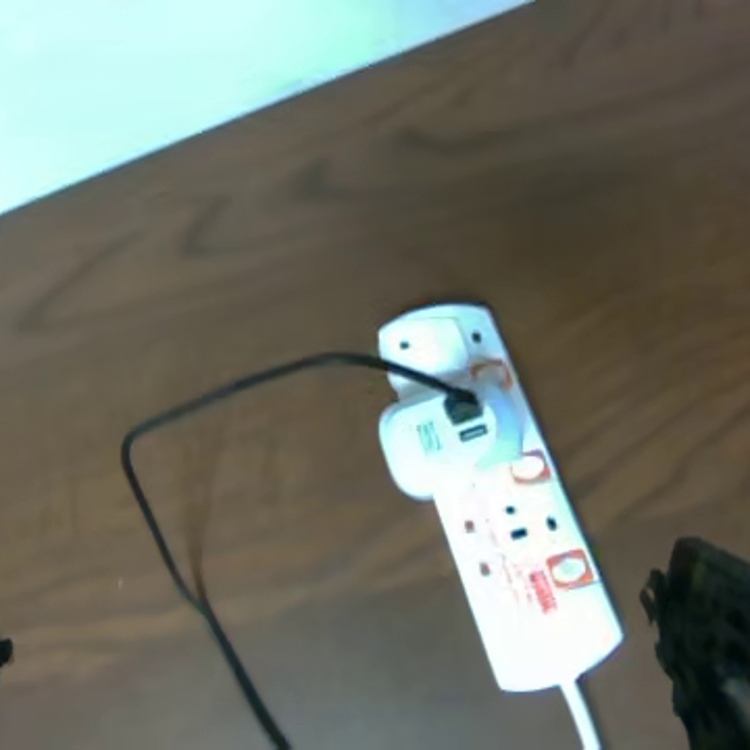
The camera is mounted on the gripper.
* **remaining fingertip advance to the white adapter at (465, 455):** 21 cm
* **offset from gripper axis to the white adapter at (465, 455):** right: 8 cm / down: 10 cm
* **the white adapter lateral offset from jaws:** right: 8 cm
